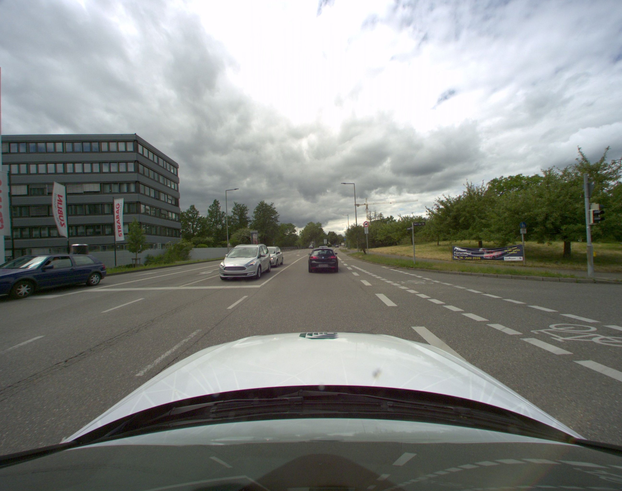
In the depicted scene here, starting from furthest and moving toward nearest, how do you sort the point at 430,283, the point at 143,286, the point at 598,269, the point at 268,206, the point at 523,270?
the point at 268,206
the point at 598,269
the point at 523,270
the point at 143,286
the point at 430,283

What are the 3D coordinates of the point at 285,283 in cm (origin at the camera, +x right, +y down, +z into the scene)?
(-121, 160, 959)

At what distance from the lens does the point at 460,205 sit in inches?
939

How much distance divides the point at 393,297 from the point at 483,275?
733cm

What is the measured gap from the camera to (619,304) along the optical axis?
5.71 metres

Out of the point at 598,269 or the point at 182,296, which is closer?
the point at 182,296

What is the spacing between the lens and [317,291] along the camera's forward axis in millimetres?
7805

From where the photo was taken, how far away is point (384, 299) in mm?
6508

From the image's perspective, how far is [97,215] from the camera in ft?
122

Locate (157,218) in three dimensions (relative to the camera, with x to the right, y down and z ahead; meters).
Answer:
(-29.03, -4.60, 42.67)

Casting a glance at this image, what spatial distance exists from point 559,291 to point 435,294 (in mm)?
4172

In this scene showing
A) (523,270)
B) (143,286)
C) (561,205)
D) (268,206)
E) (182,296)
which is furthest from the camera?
(268,206)

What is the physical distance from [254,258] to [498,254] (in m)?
15.3

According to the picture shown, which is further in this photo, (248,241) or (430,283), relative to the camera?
(248,241)

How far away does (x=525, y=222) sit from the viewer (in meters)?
14.2

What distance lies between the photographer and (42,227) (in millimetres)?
36799

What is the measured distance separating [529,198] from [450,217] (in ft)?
20.9

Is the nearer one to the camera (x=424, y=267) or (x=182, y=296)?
(x=182, y=296)

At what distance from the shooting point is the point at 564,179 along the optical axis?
1530cm

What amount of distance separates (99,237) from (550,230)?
54.1 m

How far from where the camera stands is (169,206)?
154 ft

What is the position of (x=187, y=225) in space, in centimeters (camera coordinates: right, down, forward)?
(-3934, -582, 7131)

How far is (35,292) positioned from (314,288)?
9.51m
